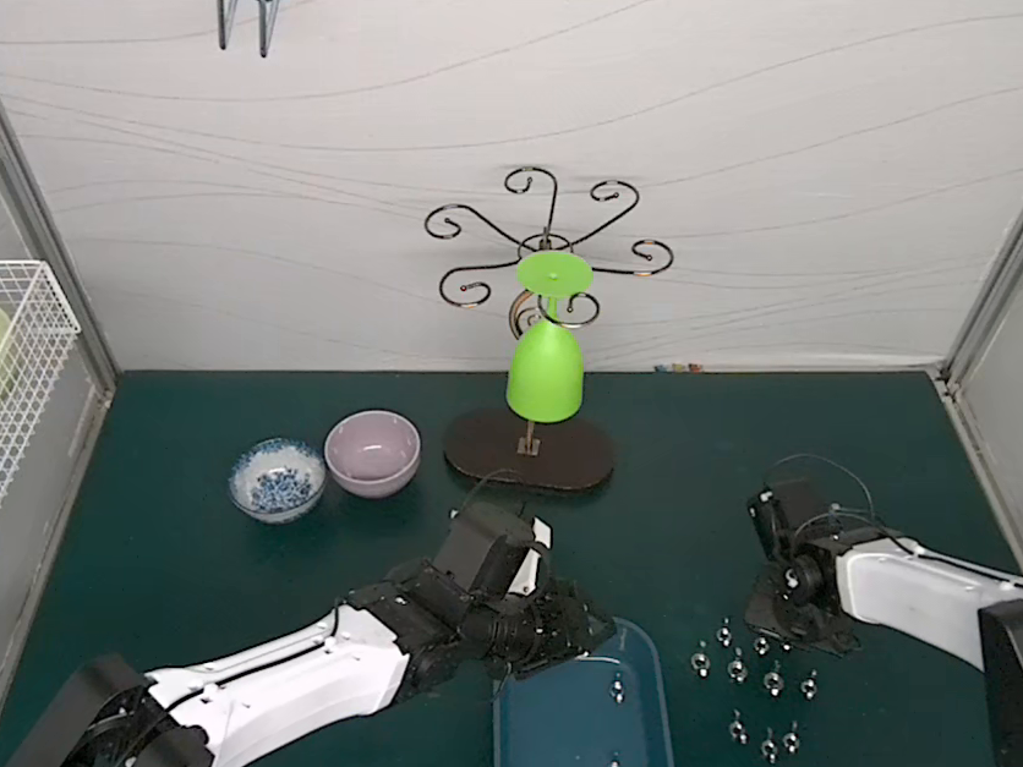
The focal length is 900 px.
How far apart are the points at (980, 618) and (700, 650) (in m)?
0.449
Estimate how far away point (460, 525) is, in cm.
68.1
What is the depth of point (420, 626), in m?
0.645
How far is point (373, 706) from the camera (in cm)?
61.4
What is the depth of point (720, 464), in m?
1.144
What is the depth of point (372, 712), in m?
0.614
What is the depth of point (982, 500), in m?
1.113
